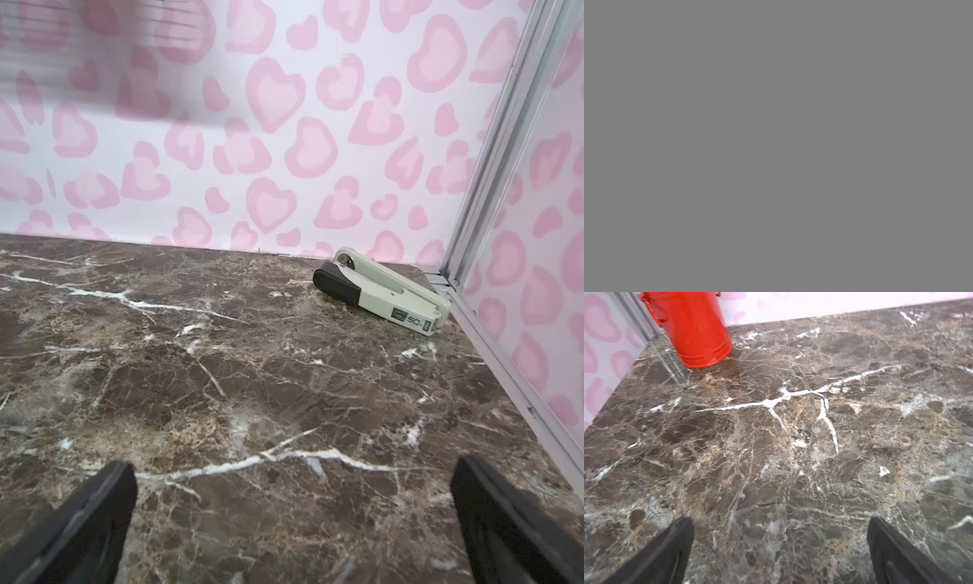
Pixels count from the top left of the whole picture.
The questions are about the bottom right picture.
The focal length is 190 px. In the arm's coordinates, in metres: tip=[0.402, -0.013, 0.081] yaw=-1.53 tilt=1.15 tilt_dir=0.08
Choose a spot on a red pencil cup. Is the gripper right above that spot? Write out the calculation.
Red pencil cup: pixel (691, 313)
Spot straight below the gripper: (787, 548)
Offset right in the image ≈ -0.114 m
Offset up in the image ≈ 0.238 m
Image right, in the arm's axes = (cos(yaw), sin(yaw)) = (cos(-1.53), sin(-1.53)) = (0.041, -0.999)
Image up, in the arm's axes = (-sin(yaw), cos(yaw)) = (0.999, 0.041)
Move = offset right × image right + offset up × image up = -0.114 × (0.041, -0.999) + 0.238 × (0.999, 0.041) = (0.233, 0.124) m
Target = tip + move = (0.402, -0.013) + (0.233, 0.124) = (0.635, 0.111) m
Length of the move = √(0.233² + 0.124²) = 0.264 m
Lined up (within 0.02 m)? 0.264 ≥ 0.02, so no
